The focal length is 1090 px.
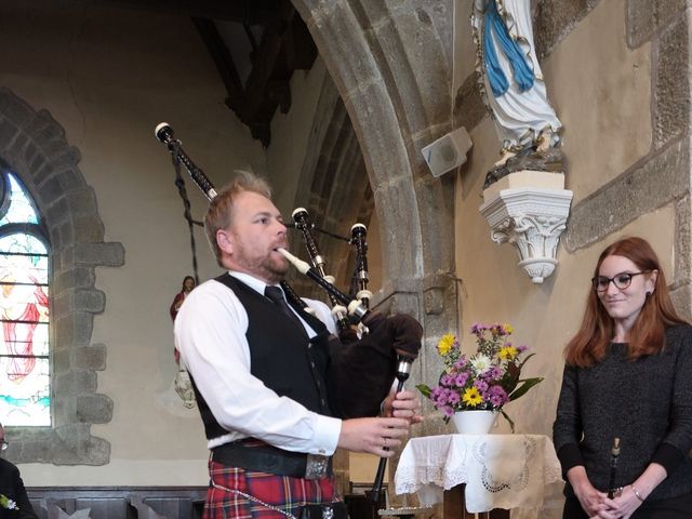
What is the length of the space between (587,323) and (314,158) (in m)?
5.11

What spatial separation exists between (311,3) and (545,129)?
173cm

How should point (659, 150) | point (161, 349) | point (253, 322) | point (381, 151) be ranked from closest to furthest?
point (253, 322) < point (659, 150) < point (381, 151) < point (161, 349)

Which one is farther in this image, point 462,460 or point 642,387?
point 462,460

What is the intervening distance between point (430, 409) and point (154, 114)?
5.12m

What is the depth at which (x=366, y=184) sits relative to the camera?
795cm

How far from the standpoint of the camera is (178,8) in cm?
828

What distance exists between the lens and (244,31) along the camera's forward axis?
9133 mm

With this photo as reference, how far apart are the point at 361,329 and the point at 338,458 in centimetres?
592

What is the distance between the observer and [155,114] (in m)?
9.21

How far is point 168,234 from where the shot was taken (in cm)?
900

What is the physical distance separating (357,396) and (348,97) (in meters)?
3.11

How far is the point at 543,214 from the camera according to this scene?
12.8 feet

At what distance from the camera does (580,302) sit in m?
3.77

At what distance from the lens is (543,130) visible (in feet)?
12.9

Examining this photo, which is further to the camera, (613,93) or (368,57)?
(368,57)

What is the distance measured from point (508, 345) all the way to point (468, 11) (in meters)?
1.88

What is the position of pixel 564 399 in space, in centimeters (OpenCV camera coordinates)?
(59, 38, 294)

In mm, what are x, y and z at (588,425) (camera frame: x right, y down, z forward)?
(630, 431, 2824)

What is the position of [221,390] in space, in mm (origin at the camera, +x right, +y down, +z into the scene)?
(-238, 251, 2074)

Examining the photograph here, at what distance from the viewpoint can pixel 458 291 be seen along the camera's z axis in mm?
4902

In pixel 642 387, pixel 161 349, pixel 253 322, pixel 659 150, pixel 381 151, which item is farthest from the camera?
pixel 161 349
